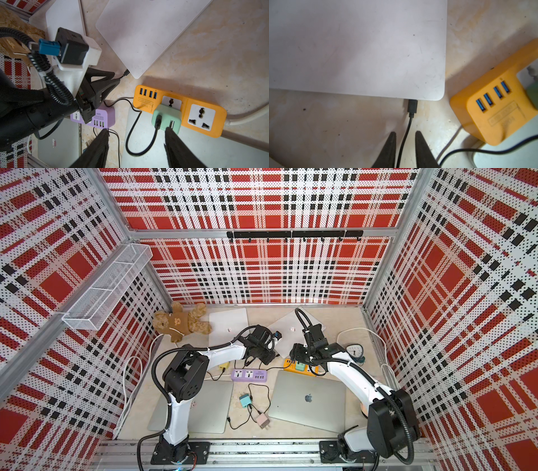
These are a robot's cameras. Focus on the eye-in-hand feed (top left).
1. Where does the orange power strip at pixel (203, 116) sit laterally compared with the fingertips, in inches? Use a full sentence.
To be in line with the orange power strip at pixel (203, 116), the fingertips should slide 4.4 inches right.
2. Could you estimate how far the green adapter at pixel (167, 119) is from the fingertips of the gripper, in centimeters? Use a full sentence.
The separation between the fingertips and the green adapter at pixel (167, 119) measures 6.3 centimeters.
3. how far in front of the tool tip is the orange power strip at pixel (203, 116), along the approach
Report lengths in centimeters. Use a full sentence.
Projected onto the approach axis, the distance from the fingertips to the orange power strip at pixel (203, 116) comes to 5.5 centimeters.
